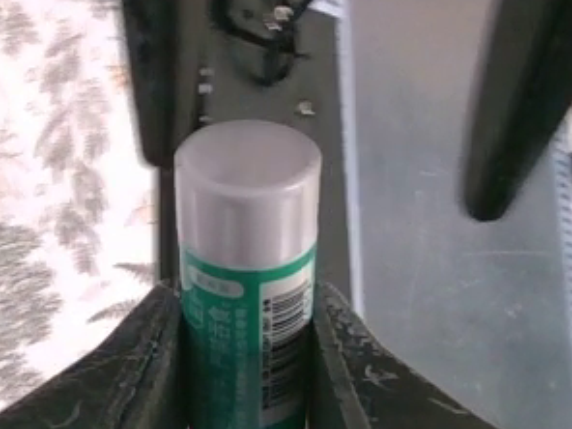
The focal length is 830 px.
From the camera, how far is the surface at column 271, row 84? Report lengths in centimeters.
45.6 cm
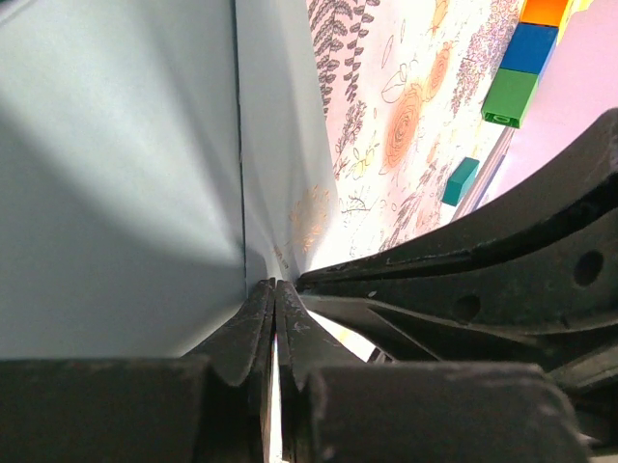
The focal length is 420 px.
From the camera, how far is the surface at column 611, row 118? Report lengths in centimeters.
9.3 cm
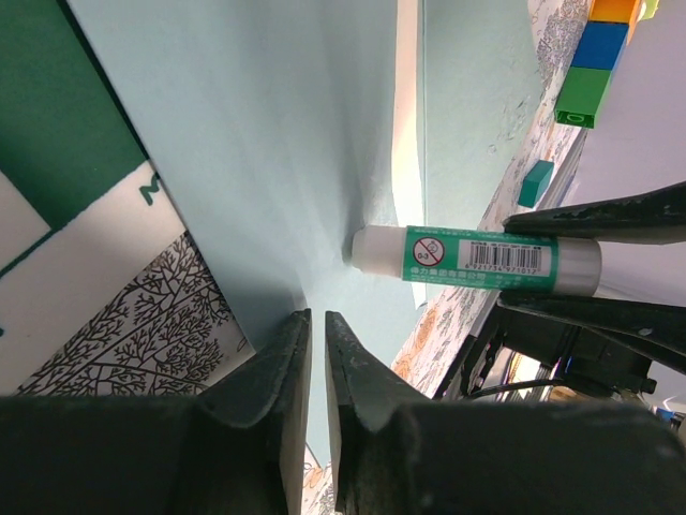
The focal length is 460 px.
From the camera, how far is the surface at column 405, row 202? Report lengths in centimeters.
19.3 cm
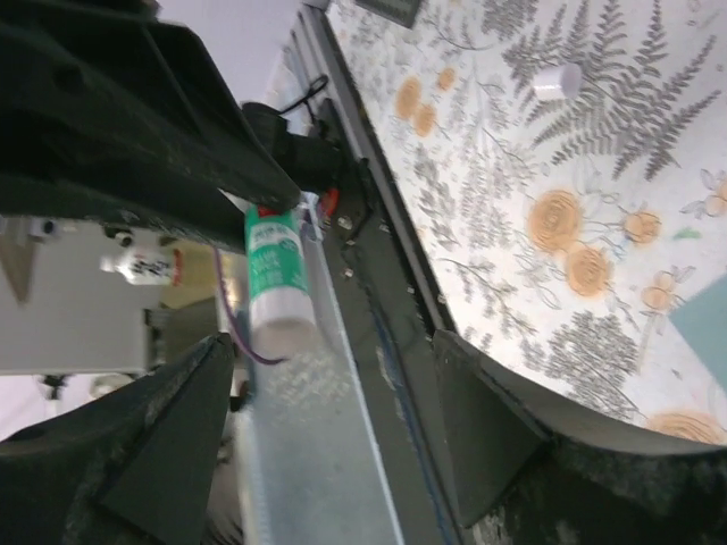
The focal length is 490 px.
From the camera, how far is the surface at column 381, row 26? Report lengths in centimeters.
52.0 cm
